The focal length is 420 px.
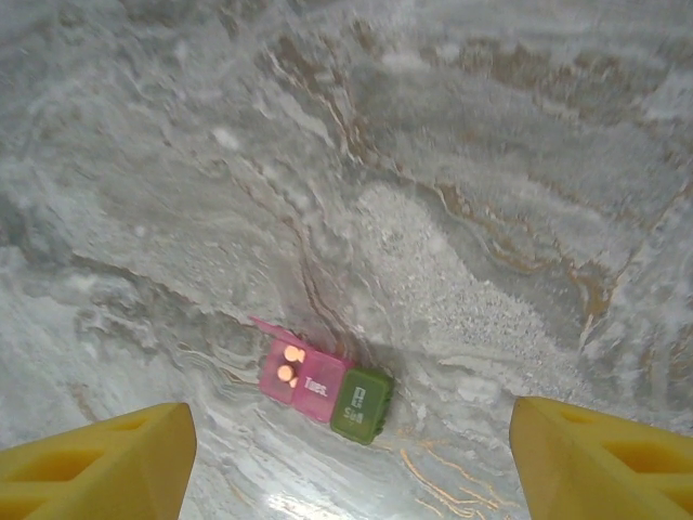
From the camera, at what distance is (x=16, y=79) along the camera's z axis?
19.02 inches

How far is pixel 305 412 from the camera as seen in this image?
0.267 m

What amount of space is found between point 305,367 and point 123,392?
7.40 inches

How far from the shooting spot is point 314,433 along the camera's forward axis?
28.7 cm

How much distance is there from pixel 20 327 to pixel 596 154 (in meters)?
0.520

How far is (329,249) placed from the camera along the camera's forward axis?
30.3 cm

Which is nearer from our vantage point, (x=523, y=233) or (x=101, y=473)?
(x=101, y=473)

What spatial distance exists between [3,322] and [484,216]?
0.477 m

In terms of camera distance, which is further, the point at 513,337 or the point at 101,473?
the point at 513,337

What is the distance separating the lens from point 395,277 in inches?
11.11

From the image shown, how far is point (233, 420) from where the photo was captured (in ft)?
1.024

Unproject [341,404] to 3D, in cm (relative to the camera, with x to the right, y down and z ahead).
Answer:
(-0.4, 8.8, 25.7)

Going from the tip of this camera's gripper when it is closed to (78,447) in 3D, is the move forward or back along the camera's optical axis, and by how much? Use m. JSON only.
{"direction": "back", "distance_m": 0.022}

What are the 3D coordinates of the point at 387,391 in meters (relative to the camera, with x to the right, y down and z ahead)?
(0.023, 0.078, 0.252)

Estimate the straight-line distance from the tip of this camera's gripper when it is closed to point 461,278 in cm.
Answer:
18.8

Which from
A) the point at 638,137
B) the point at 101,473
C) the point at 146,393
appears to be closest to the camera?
the point at 101,473

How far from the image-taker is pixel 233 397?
31.5 cm

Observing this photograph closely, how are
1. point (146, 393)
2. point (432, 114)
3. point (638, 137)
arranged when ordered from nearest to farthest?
1. point (638, 137)
2. point (432, 114)
3. point (146, 393)

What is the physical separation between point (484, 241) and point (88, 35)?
465 mm

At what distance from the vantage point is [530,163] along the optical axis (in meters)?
0.261

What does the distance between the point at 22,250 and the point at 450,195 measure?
43.6 cm

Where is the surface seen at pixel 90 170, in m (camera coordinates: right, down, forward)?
(-0.254, -0.089, 0.413)

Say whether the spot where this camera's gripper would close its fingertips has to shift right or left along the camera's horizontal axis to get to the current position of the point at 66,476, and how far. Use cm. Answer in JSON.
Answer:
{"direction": "left", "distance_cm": 5.0}

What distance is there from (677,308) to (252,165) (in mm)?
295

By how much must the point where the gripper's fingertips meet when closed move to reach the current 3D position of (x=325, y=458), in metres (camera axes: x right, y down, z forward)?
(-0.016, 0.097, 0.189)

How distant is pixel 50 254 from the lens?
1.368 ft

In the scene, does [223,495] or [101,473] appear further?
[223,495]
